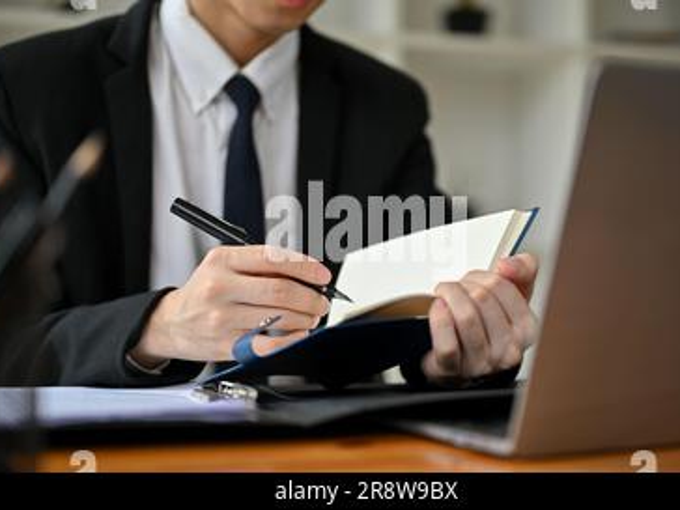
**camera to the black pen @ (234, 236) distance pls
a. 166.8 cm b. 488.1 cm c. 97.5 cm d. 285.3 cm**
c

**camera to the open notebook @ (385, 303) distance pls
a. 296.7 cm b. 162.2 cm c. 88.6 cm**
c

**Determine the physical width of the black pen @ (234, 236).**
1.2 cm

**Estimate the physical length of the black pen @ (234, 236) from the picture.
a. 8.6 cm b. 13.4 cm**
b

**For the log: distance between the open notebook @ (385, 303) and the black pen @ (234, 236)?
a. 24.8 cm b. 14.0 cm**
b

